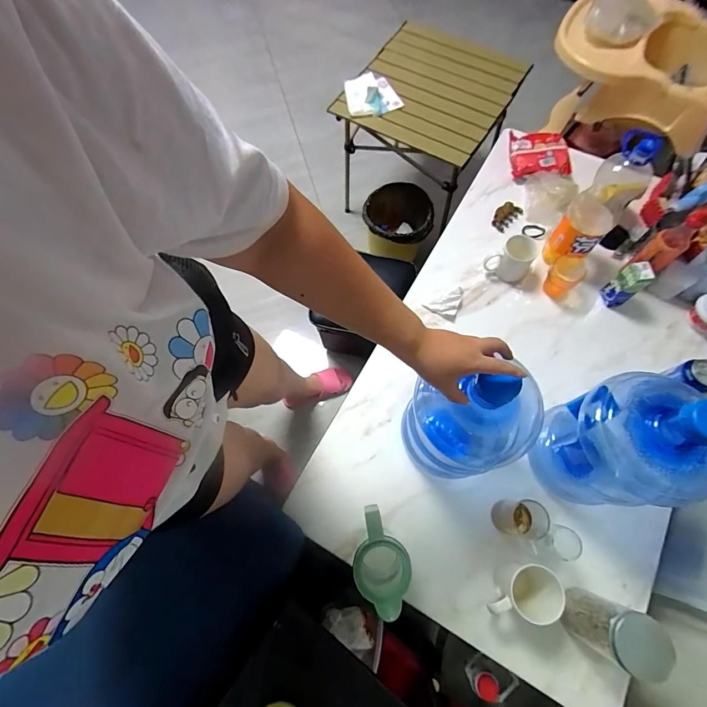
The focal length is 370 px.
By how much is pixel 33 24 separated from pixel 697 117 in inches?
52.77

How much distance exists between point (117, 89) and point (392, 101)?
4.130ft

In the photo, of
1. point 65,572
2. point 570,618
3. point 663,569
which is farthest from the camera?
point 663,569

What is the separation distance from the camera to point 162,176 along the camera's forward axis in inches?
8.01

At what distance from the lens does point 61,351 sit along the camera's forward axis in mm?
187

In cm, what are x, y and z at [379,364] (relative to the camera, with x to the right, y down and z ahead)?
(6.3, 2.7, 88.4)

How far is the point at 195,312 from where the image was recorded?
26.7cm

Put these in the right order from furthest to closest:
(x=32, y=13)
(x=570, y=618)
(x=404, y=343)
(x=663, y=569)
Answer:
1. (x=663, y=569)
2. (x=570, y=618)
3. (x=404, y=343)
4. (x=32, y=13)

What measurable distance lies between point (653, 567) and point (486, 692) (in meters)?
0.416

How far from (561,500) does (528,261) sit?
0.528m

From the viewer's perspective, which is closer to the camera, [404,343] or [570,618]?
[404,343]

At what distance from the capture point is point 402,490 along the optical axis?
77.5 centimetres

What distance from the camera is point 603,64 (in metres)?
1.019

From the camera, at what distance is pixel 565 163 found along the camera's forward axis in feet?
3.295

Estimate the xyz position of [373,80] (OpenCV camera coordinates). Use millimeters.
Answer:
(68, -923, 1246)

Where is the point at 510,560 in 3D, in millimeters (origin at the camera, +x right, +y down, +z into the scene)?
(295, 391, 696)

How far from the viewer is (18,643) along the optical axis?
0.652 ft

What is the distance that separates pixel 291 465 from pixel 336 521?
506 mm

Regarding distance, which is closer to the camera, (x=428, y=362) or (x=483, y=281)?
(x=428, y=362)

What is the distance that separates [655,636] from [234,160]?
2.600 ft

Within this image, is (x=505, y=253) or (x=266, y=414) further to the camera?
(x=266, y=414)

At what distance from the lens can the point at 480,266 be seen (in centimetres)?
94.9

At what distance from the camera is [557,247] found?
87.3 centimetres
